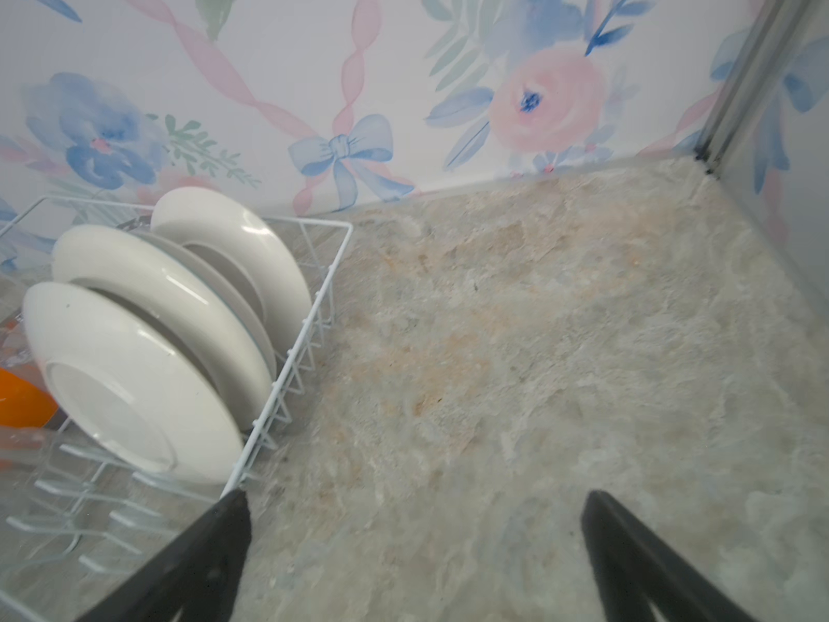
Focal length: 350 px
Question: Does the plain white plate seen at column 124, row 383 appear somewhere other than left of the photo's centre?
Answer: no

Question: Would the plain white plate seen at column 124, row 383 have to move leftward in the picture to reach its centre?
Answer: no

